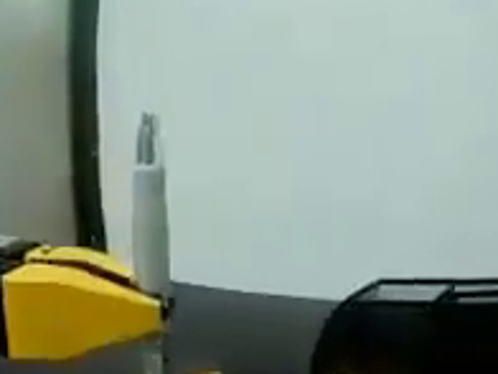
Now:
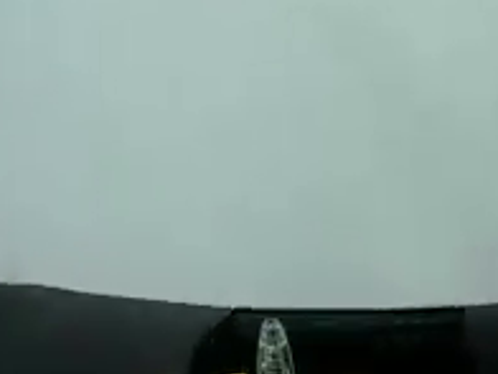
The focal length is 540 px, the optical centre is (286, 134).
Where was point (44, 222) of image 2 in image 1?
[181, 215]
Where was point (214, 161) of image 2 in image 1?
[360, 150]
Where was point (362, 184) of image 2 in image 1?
out of view
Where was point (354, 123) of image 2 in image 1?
out of view
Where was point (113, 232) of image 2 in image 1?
[251, 225]
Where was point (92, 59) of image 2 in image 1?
[237, 52]
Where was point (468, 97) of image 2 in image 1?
out of view
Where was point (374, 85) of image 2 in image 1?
out of view
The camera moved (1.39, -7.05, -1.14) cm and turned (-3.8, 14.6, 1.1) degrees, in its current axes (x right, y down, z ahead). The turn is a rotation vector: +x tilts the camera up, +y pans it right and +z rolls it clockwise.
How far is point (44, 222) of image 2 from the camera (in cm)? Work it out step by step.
Match in image 1: (181, 215)
Lens distortion: too large to triangulate
Depth by eye ~ 94.5 cm
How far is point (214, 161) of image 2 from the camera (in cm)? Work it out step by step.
Match in image 1: (360, 150)
Lens distortion: small
Corrected for the turn = (360, 150) rotated by (3.8, -14.6, -1.1) degrees = (222, 114)
Parallax in y = 114 - 161 = -47 px
Pixels from centre = 114 - 134 = -20 px
Depth = (focal length * move down - pixels from centre * move ahead) / parallax = (540 * (-7.05) - (-20) * (-1.14)) / (-47) = (-3807 - 22.8) / (-47) = -3829.8 / (-47) = 81.5 cm
